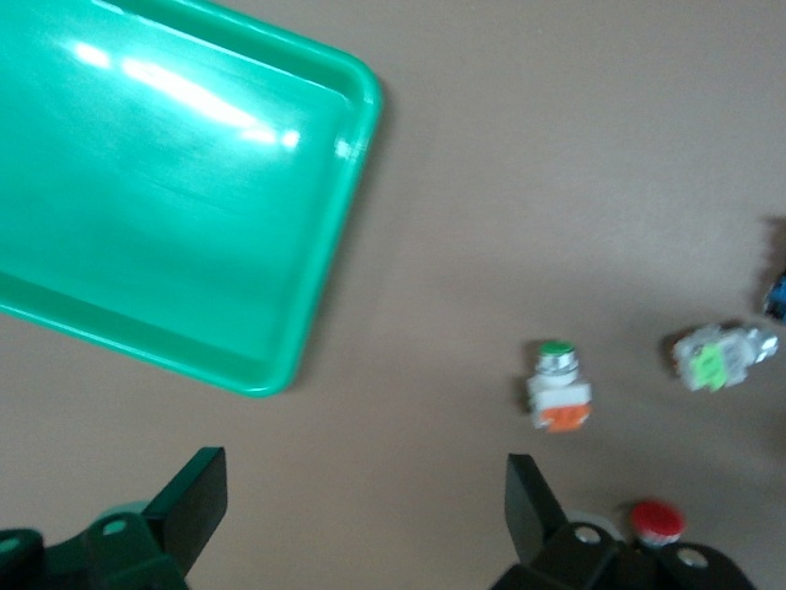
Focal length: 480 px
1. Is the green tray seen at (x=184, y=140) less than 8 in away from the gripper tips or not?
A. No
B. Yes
A
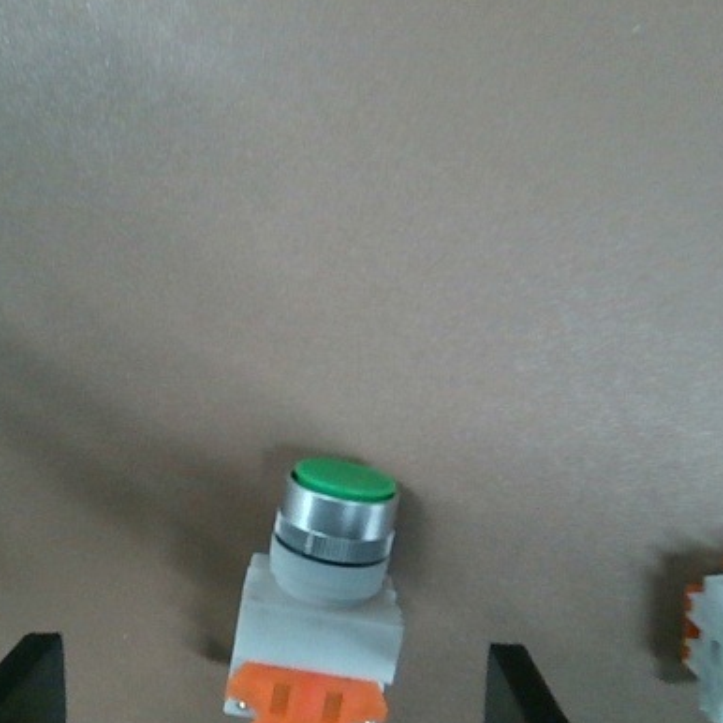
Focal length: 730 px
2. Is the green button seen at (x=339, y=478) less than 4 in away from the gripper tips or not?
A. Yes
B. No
A
